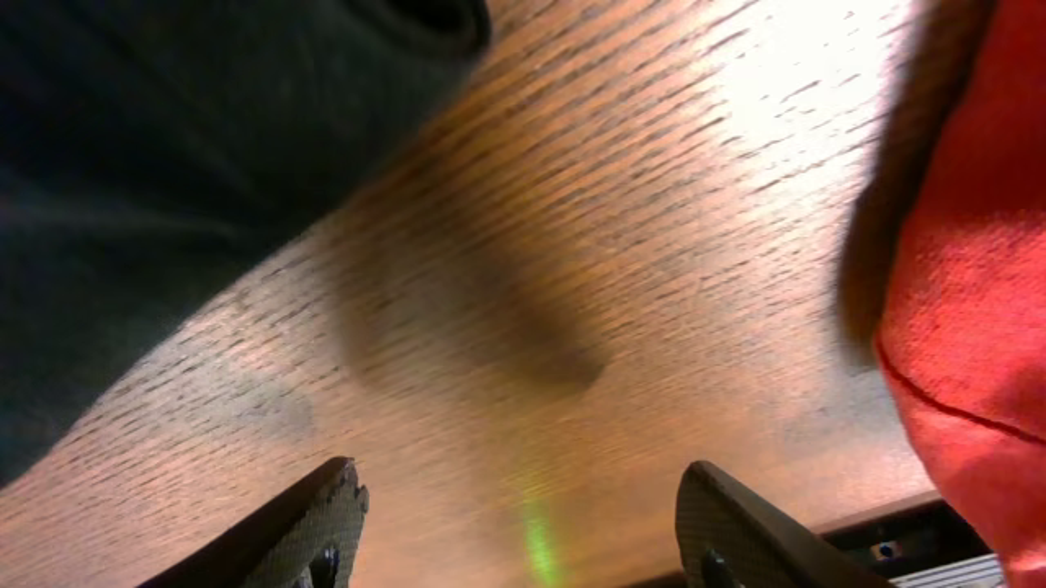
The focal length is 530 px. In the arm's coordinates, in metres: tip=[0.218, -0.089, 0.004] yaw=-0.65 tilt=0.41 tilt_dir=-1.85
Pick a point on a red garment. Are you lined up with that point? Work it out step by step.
Red garment: at (960, 343)
Where the gripper would land: (505, 406)
Gap right in the image ≈ 0.069 m
Gap up in the image ≈ 0.028 m
Image right, in the arm's axes = (cos(yaw), sin(yaw)) = (cos(-0.65), sin(-0.65)) = (0.796, -0.605)
Image up, in the arm's axes = (-sin(yaw), cos(yaw)) = (0.605, 0.796)
Move = gap right × image right + gap up × image up = 0.069 × (0.796, -0.605) + 0.028 × (0.605, 0.796) = (0.072, -0.019) m
Goal = tip + move = (0.218, -0.089) + (0.072, -0.019) = (0.290, -0.108) m
Distance to move = √(0.072² + (-0.019)²) = 0.074 m
Lined up (within 0.02 m)? 0.074 ≥ 0.02, so no
